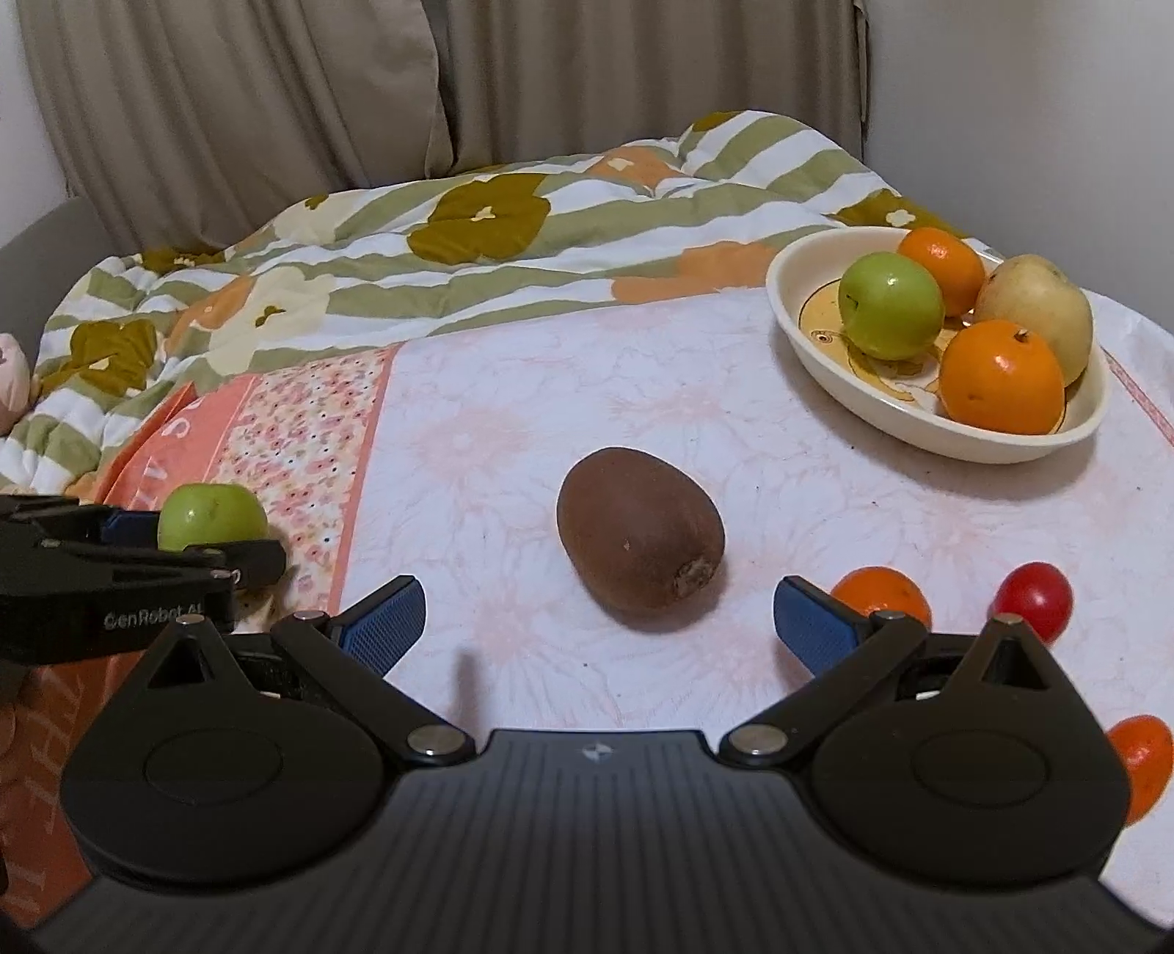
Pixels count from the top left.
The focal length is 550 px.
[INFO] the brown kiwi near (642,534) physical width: 5 cm
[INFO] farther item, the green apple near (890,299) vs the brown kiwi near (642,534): The green apple
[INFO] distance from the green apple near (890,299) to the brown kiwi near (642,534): 16 cm
